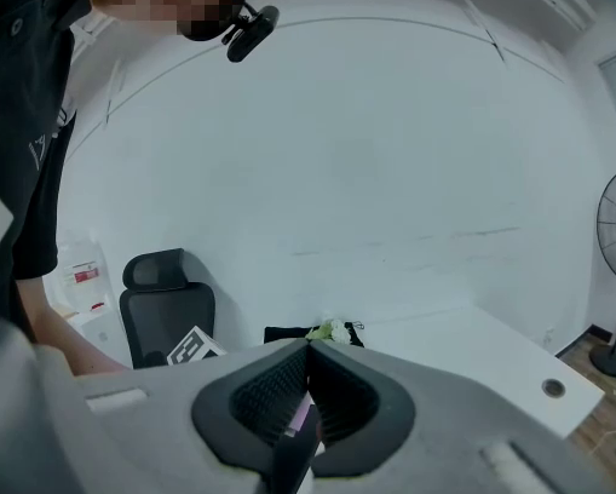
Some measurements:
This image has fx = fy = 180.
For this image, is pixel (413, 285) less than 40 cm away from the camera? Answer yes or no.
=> no
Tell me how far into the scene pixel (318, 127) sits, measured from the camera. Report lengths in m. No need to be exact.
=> around 0.60 m
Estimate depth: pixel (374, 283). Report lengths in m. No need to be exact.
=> around 0.64 m
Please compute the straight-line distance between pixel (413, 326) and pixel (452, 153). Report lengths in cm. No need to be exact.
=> around 68 cm
